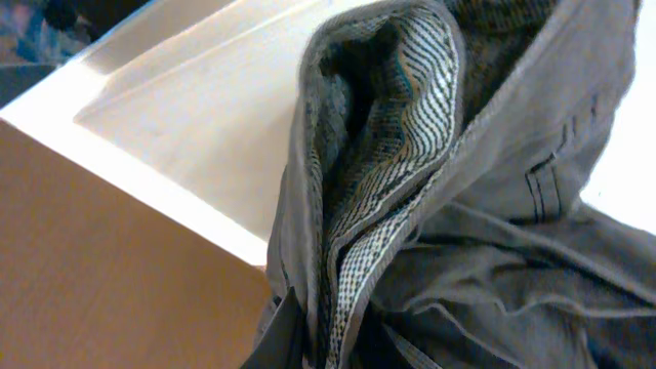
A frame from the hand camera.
the spot at pixel [342, 333] depth from viewpoint: 7.2 cm
the spot at pixel [169, 285] distance to camera: 40.1 cm
range the spot at pixel [169, 285] to the spot at pixel [342, 333]: 39.4 cm
farther one between the spot at pixel [288, 304] and the spot at pixel [27, 164]: the spot at pixel [27, 164]
sensor-to-spot at pixel [2, 213] distance: 31.9 cm
the spot at pixel [253, 203] depth estimate: 42.3 cm
the spot at pixel [147, 301] depth from viewpoint: 37.9 cm
